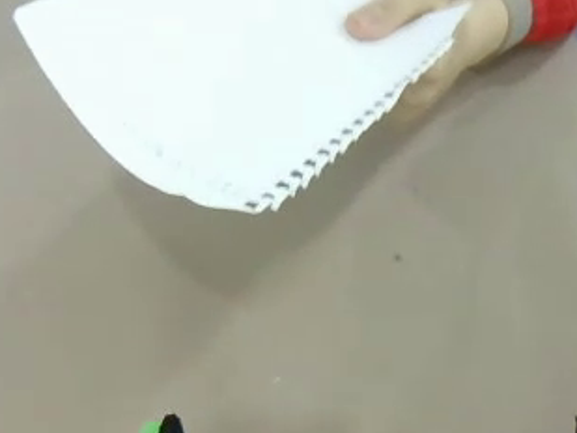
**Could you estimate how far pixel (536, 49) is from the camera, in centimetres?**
around 50.9 centimetres

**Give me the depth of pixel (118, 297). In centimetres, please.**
around 42.9 centimetres

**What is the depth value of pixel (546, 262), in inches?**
around 17.5 inches

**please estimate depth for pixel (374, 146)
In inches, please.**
around 18.6 inches

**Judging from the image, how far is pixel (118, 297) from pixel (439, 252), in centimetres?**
around 21.3 centimetres

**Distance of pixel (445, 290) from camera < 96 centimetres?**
yes

